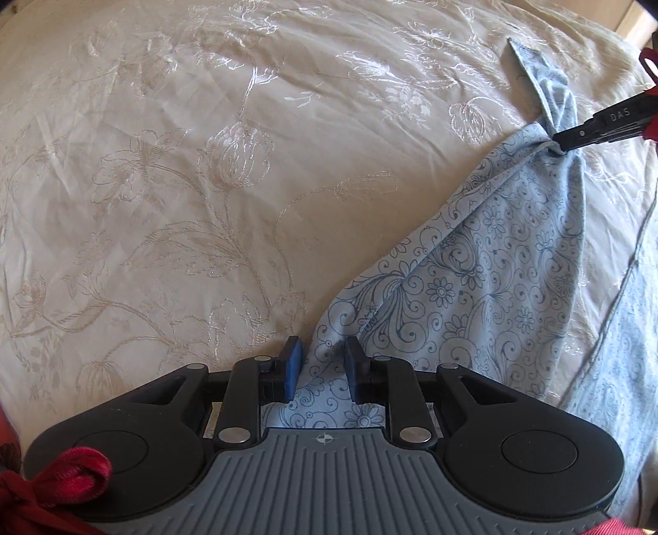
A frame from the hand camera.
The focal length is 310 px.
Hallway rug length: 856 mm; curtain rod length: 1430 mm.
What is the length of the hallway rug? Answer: The hallway rug is 856 mm long.
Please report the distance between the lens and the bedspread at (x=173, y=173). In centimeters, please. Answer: 19.2 cm
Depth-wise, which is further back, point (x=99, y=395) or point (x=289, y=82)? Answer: point (x=289, y=82)
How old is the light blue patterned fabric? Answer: The photo can't show how old the light blue fabric is.
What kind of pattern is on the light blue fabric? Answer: Swirls and small flowers
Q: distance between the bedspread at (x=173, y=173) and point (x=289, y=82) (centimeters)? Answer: 12.6 cm
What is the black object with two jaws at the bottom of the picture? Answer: A robotic gripper
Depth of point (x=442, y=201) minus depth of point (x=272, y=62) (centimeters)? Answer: -3.9 cm
